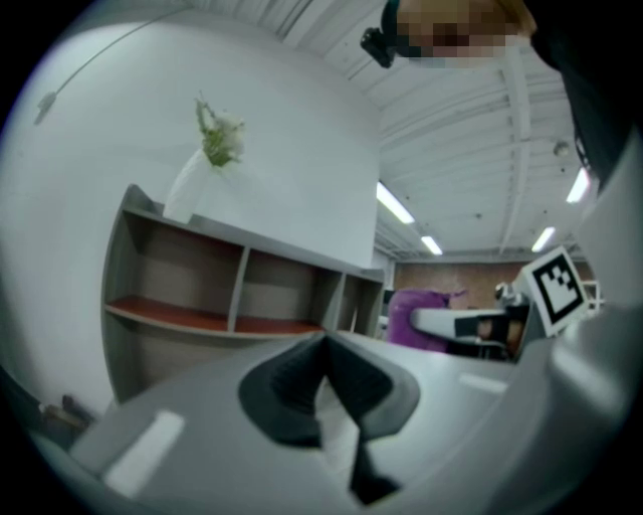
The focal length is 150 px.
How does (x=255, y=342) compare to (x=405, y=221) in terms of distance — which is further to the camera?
(x=405, y=221)

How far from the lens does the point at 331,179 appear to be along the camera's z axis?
66.7cm

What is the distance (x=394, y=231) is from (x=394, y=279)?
259.1 cm

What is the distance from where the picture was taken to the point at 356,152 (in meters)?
0.80

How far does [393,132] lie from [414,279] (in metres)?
5.32

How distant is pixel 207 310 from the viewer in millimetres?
366

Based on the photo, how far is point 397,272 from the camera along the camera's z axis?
5809 millimetres

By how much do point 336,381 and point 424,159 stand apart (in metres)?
2.37

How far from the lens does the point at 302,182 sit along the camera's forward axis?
577mm

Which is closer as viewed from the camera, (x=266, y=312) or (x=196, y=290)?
(x=196, y=290)

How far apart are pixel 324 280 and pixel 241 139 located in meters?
0.53

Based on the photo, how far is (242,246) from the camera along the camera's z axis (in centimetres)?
34.3

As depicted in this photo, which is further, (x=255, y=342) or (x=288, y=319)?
(x=288, y=319)

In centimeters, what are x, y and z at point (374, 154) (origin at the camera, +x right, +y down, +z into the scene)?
(36.7, -73.6, 92.5)

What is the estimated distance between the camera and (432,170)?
1.65 meters

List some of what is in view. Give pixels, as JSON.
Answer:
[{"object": "shelf", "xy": [230, 292]}]

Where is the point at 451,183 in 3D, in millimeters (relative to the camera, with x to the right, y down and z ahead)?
(1933, -1113, 1729)

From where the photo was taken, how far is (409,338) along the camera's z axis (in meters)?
0.16
